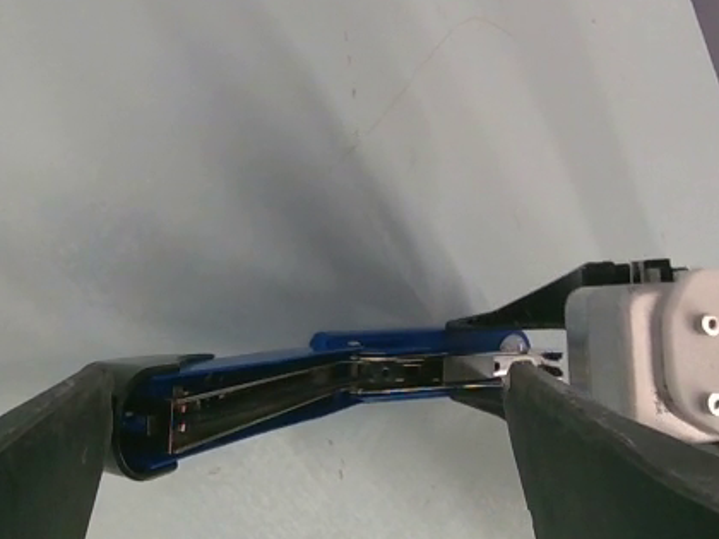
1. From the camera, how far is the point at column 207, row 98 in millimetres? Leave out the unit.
262
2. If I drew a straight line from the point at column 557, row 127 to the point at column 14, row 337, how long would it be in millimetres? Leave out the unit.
333
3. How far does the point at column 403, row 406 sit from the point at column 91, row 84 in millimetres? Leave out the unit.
202
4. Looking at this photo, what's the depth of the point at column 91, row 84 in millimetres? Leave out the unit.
232
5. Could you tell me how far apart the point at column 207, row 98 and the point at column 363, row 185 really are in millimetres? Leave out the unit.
86
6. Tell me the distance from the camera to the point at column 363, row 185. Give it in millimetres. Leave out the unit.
315
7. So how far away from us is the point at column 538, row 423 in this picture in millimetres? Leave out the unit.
131
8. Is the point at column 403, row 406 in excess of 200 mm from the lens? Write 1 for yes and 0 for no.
1
